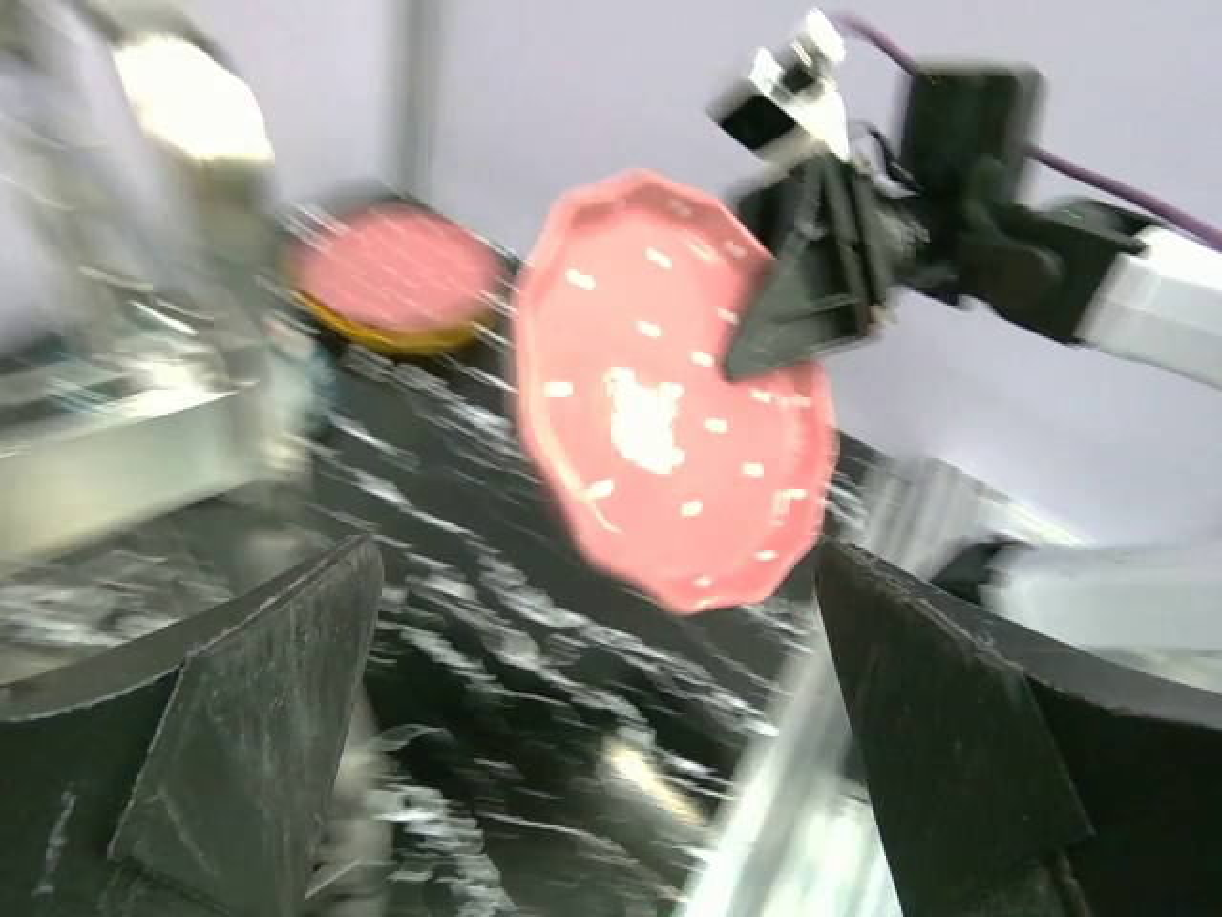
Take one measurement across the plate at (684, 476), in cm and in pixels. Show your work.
Physical size ≈ 19.5 cm
Edge pixels: (576, 192), (760, 599)
Size in the image = √((760 − 576)² + (599 − 192)²) = 447 px
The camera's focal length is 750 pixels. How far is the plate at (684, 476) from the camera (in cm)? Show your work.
Distance = focal length × physical size / size in the image = 750 × 19.5 / 447 = 32.7 cm
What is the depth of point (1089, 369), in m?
0.690
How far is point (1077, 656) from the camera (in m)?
0.089
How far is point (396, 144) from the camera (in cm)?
92.3
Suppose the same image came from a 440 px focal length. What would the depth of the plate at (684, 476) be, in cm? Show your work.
Distance = focal length × physical size / size in the image = 440 × 19.5 / 447 = 19.2 cm
